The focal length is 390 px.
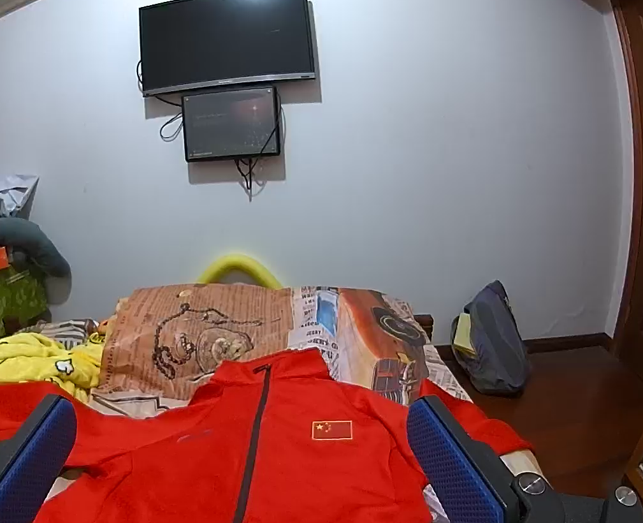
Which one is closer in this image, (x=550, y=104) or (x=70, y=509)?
(x=70, y=509)

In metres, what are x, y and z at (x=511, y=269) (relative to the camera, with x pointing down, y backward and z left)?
(0.023, -1.764, -0.941)

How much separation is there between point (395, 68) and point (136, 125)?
1150 mm

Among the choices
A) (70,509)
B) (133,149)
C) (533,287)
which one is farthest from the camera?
(533,287)

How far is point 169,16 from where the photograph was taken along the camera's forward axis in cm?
133.5

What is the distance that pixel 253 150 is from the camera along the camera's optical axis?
4.932 ft

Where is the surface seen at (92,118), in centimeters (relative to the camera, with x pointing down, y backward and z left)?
(-68.3, -147.8, 100.5)

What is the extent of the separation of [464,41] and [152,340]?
67.94 inches

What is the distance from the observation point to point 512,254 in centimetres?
174.6

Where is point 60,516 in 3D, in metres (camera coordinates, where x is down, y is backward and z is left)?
(0.312, -0.319, 0.301)

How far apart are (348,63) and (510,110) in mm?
775

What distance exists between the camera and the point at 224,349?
0.810m

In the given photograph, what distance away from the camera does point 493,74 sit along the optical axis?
1.538m

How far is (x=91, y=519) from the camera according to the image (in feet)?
1.051

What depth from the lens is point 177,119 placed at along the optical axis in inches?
59.84

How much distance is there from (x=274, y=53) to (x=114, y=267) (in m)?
1.212

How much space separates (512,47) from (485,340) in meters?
1.347

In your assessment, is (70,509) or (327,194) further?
(327,194)

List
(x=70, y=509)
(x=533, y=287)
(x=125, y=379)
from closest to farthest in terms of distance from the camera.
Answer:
(x=70, y=509) < (x=125, y=379) < (x=533, y=287)

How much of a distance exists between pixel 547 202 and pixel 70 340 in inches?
82.58

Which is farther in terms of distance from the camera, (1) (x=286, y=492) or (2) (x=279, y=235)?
(2) (x=279, y=235)

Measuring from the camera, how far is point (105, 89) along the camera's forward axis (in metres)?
1.451

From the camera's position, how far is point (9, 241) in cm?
128.1
